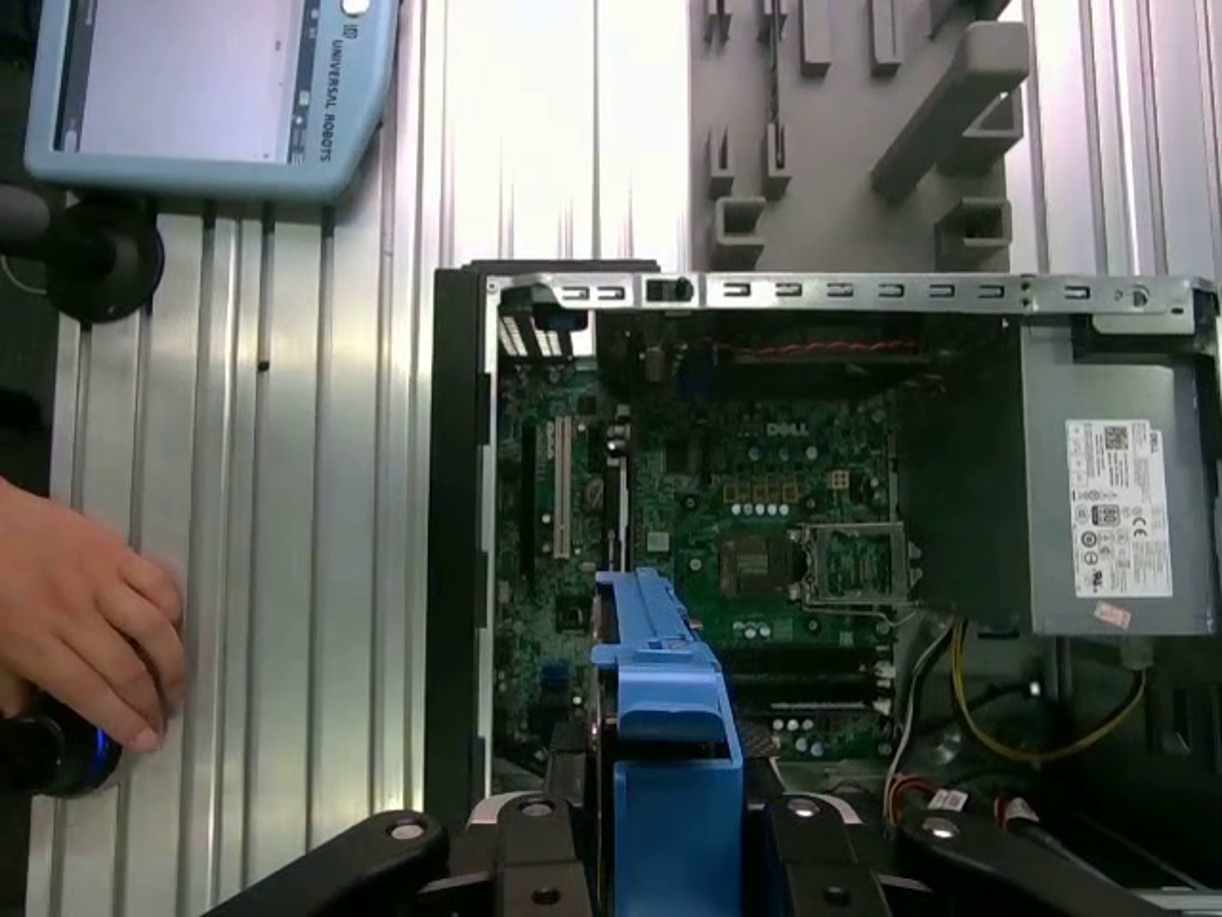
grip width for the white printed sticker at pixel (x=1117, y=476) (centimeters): 4.1
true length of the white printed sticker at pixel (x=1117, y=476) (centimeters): 7.7
